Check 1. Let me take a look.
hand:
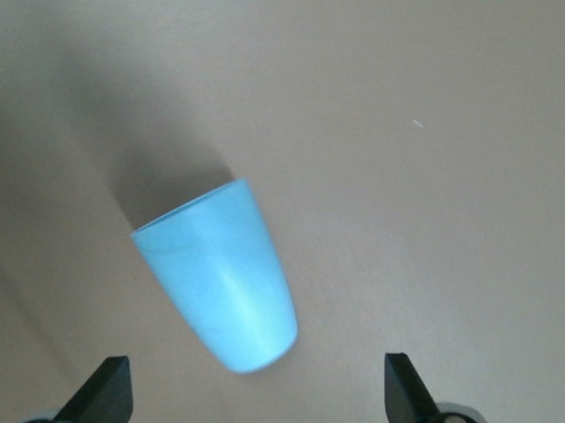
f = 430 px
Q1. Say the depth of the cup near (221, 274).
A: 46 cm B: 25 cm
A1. B

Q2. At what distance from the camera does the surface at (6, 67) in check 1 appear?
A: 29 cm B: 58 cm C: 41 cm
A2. A

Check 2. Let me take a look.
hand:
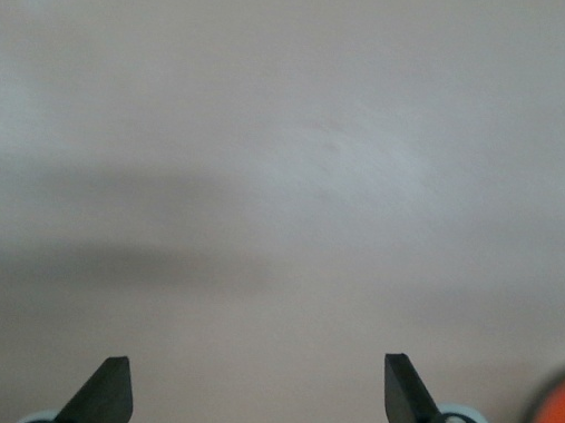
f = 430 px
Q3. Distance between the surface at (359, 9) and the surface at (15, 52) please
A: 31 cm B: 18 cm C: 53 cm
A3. A

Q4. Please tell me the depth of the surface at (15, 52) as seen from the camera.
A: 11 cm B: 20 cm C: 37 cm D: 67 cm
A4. C

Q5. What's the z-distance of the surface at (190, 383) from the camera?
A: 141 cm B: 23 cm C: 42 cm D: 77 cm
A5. C

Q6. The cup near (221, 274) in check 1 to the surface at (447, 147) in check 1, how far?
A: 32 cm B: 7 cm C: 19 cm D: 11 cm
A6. C

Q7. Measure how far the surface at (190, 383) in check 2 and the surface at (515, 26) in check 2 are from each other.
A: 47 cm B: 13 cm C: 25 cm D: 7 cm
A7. A

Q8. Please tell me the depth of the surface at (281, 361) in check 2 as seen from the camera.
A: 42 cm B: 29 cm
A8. A

